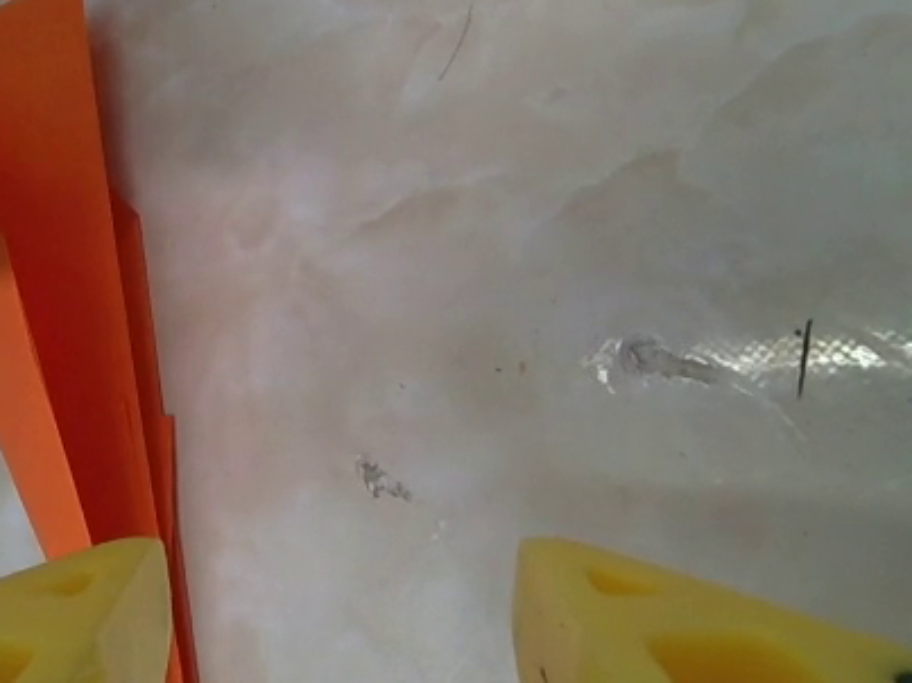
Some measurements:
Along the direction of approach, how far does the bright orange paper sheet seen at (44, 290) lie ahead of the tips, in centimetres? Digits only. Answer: 10.0
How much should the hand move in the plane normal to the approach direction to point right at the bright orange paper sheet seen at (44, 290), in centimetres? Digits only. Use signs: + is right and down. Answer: [-6.4, 2.0]
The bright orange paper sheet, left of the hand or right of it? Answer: left
